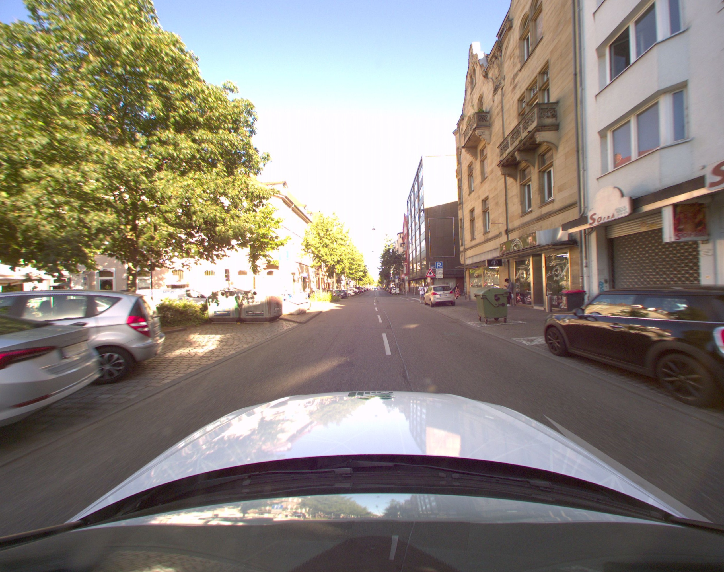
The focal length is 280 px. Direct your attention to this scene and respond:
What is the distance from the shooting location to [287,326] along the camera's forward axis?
11.4 meters

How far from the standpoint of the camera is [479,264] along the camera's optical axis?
2169 cm

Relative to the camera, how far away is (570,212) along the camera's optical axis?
37.6ft

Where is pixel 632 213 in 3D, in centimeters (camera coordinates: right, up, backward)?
(758, 200, -761)

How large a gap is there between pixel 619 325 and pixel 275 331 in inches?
366

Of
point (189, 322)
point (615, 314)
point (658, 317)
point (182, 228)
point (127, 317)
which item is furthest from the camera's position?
point (189, 322)

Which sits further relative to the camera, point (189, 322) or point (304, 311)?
point (304, 311)

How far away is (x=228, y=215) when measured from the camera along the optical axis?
8574mm

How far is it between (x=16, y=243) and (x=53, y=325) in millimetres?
5770

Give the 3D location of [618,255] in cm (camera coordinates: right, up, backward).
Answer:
(947, 111, -1004)

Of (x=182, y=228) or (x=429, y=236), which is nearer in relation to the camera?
(x=182, y=228)

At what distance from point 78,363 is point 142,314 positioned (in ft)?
6.52

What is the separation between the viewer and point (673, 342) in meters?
3.43

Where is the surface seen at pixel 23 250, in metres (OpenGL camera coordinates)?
(-8.21, 0.84, -6.84)

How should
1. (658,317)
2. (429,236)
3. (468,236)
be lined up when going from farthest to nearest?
(429,236) → (468,236) → (658,317)

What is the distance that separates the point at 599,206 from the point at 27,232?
15.7m

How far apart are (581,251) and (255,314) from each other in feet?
45.6

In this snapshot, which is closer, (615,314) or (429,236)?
(615,314)

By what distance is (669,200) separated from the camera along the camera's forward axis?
6620 mm

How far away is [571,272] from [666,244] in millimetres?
3457

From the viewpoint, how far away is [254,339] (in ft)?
28.1

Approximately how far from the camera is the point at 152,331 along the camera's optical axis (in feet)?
17.1

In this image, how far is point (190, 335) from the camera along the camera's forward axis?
945cm
